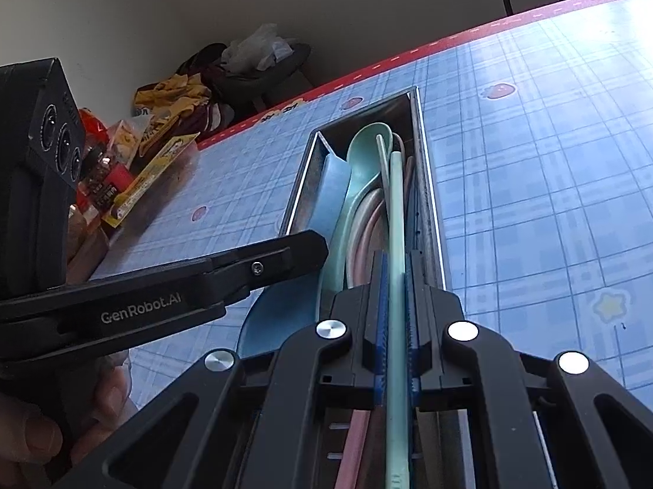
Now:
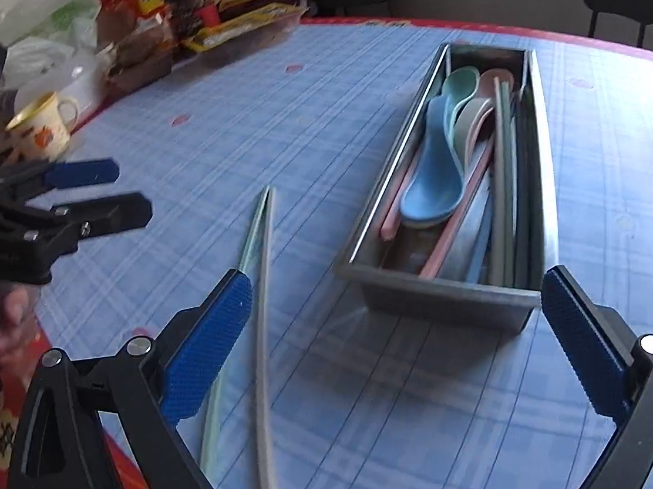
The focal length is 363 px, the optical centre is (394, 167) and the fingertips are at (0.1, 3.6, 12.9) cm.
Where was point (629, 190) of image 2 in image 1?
[603, 240]
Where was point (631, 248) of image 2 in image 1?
[624, 348]
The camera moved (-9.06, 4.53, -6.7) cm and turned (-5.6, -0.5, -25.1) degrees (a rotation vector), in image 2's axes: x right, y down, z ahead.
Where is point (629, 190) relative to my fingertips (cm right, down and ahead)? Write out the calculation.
In image 1: (603, 240)
Lens distortion: too large to triangulate
Depth ≈ 22.4 cm
Right of the camera ≈ 17.2 cm
Down from the camera ≈ 1.7 cm
Offset = (right, down, depth) - fingertips = (17.2, 1.7, 22.4) - (0.1, 3.6, 12.9) = (17.1, -1.9, 9.5) cm
Between the fingers? no
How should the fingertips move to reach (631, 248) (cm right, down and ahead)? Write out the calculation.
In image 1: (624, 348)
Lens distortion: too large to triangulate
Depth ≈ 18.7 cm
Right of the camera ≈ 14.9 cm
Down from the camera ≈ 5.1 cm
Offset = (right, down, depth) - fingertips = (14.9, 5.1, 18.7) - (0.1, 3.6, 12.9) = (14.8, 1.5, 5.8) cm
Between the fingers? no
